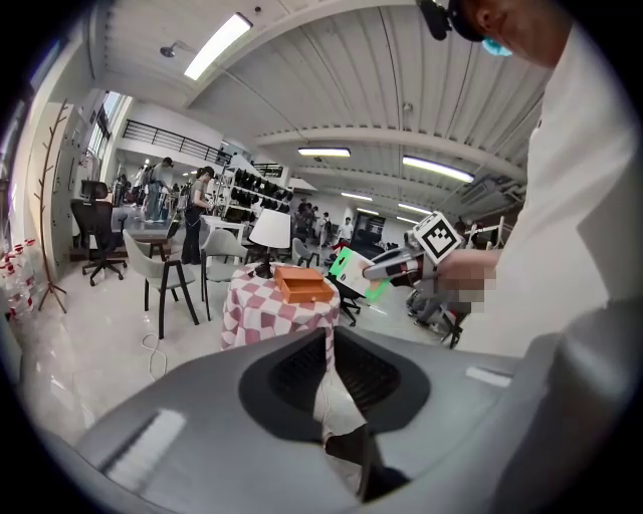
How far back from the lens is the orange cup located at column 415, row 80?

I don't see an orange cup.

